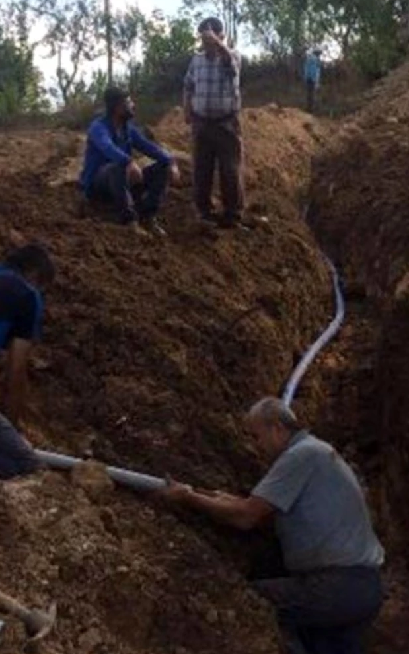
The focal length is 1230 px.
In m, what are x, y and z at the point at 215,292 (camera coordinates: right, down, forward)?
(0.09, -0.28, 10.18)

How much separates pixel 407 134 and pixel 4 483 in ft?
38.6

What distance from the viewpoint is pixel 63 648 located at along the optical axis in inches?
204

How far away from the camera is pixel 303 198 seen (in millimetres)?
16155

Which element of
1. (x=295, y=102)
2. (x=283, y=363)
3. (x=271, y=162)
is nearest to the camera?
(x=283, y=363)

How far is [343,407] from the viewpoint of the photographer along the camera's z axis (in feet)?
32.7

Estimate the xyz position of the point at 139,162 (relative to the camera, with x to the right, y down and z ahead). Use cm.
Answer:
(-72, -181, 1348)

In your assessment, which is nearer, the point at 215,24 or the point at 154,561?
the point at 154,561

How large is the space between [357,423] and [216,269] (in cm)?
201

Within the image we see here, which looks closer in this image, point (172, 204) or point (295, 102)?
point (172, 204)

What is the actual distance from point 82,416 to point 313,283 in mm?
4795

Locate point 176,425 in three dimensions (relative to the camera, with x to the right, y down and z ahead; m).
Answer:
(-0.18, 0.63, 7.90)

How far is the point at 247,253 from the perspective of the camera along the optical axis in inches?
449

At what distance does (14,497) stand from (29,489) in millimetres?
153

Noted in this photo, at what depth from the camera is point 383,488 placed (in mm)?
8887

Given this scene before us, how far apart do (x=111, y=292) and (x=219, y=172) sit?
2.71 metres

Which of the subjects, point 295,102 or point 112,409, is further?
point 295,102

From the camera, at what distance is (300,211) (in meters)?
15.4

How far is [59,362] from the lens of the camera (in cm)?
816

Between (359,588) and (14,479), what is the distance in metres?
1.89

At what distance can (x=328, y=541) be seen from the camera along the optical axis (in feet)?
21.3

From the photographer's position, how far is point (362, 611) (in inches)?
256

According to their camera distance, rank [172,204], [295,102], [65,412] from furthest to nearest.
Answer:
[295,102]
[172,204]
[65,412]
